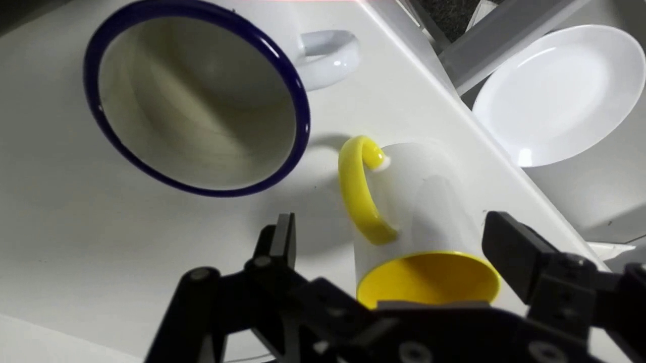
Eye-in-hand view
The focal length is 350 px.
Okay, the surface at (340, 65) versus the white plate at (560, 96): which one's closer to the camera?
the surface at (340, 65)
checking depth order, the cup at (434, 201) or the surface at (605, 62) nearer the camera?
the cup at (434, 201)
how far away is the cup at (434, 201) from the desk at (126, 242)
28.9 centimetres
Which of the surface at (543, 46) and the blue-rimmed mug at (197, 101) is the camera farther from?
the surface at (543, 46)
